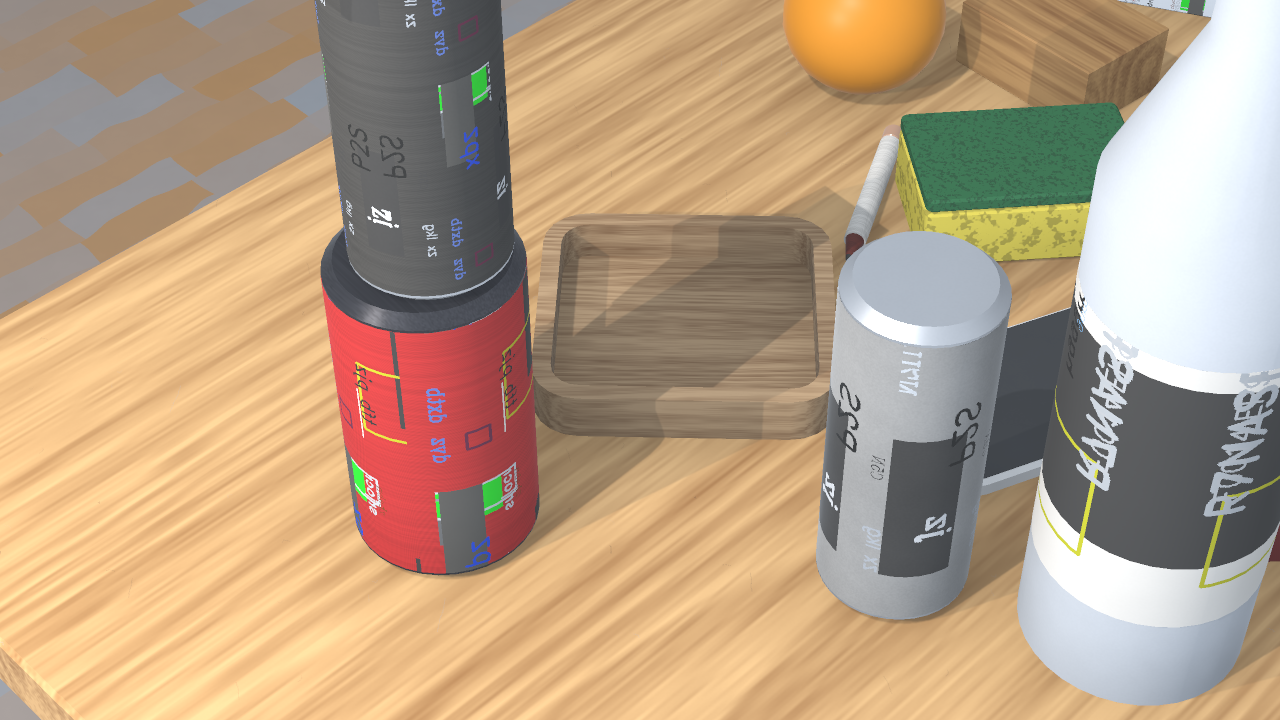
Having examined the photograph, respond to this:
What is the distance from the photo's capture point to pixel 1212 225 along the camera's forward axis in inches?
21.69

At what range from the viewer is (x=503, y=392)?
2.205ft

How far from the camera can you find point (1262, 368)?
1.893ft

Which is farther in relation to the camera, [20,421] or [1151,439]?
[20,421]

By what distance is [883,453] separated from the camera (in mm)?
650

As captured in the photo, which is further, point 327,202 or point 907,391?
point 327,202

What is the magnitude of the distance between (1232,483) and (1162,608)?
0.06 meters

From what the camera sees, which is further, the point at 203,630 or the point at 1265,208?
the point at 203,630

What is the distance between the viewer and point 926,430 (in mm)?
640

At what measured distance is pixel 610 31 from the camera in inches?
38.08

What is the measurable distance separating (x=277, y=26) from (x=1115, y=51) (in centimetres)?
156.8

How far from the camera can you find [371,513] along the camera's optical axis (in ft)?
2.33

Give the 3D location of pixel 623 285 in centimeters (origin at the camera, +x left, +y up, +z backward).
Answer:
(0.7, 3.0, -83.0)

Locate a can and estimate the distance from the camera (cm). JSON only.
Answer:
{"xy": [436, 415], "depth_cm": 66.4}

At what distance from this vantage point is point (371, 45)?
1.888 ft

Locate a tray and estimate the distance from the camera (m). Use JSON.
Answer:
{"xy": [684, 327], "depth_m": 0.811}

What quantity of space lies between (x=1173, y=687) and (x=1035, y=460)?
0.355 ft

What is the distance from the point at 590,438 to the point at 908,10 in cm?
25.1

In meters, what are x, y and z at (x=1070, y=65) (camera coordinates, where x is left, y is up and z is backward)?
(-0.186, 0.127, -0.892)
